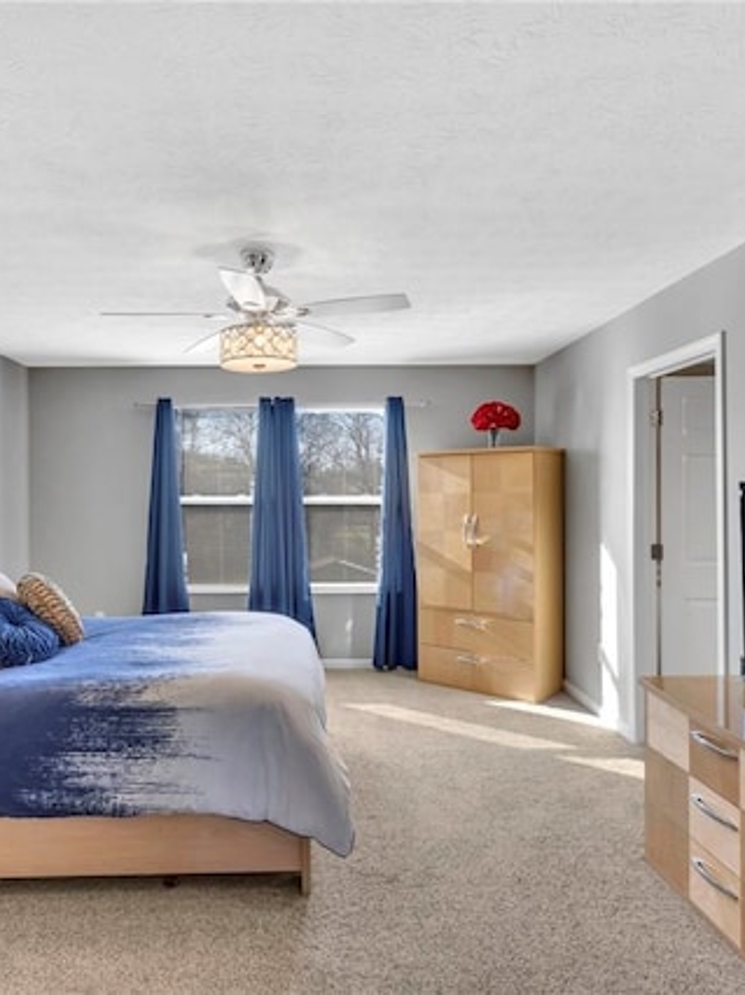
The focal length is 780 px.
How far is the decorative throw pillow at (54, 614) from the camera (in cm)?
346.7
